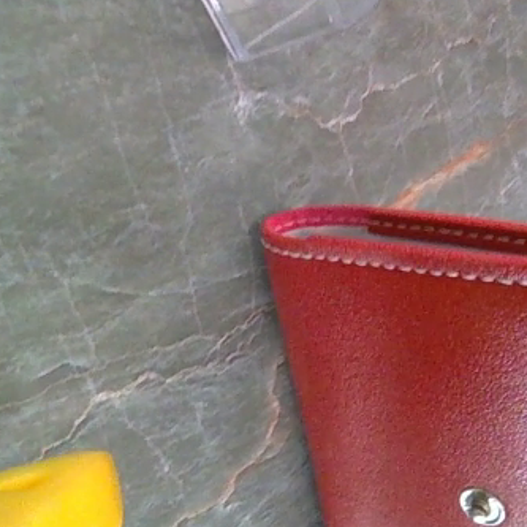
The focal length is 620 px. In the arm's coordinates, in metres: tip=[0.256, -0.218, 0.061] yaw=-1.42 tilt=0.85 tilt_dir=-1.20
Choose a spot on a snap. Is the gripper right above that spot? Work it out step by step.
Snap: pixel (483, 505)
Going straight down, the gripper lands at: (184, 380)
Gap right in the picture ≈ 0.035 m
Gap up in the picture ≈ -0.024 m
Picture right, in the arm's axes = (cos(yaw), sin(yaw)) = (cos(-1.42), sin(-1.42)) = (0.150, -0.989)
Picture up, in the arm's axes = (-sin(yaw), cos(yaw)) = (0.989, 0.150)
Move = gap right × picture right + gap up × picture up = 0.035 × (0.150, -0.989) + (-0.024) × (0.989, 0.150) = (-0.018, -0.038) m
New position = tip + move = (0.256, -0.218) + (-0.018, -0.038) = (0.238, -0.256) m
Distance to move = √((-0.018)² + (-0.038)²) = 0.042 m
Lined up (within 0.02 m)? 0.042 ≥ 0.02, so no
